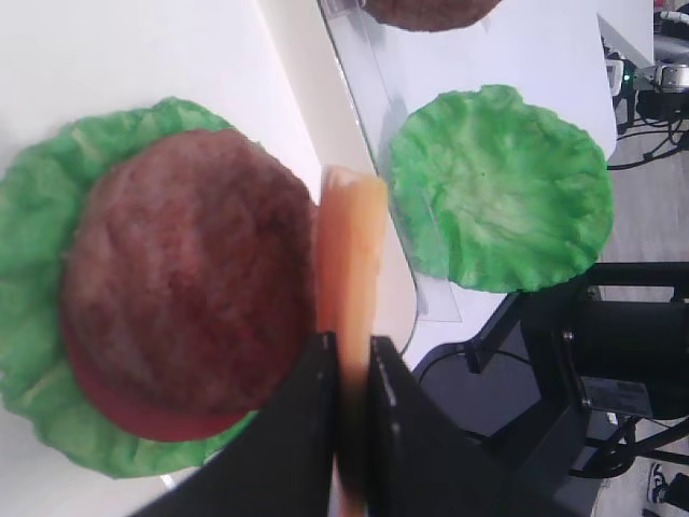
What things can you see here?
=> I can see brown patties, green lettuce leaves, a red round piece, an orange gripper finger, a clear plastic-looking piece, and black equipment with cables.
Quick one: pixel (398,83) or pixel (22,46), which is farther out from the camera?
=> For pixel (22,46) versus pixel (398,83), the deeper object is pixel (398,83).
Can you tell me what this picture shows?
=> A close-up wrist-camera view shows an orange gripper finger near a brown patty stacked over a red piece and green lettuce on a white surface, with another lettuce leaf and black robot hardware to the right.
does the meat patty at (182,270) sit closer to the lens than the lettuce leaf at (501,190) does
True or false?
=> true
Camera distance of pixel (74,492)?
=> From the viewpoint of this photo, pixel (74,492) is 167 mm away.
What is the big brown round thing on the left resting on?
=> A red, round slice-like piece and green lettuce
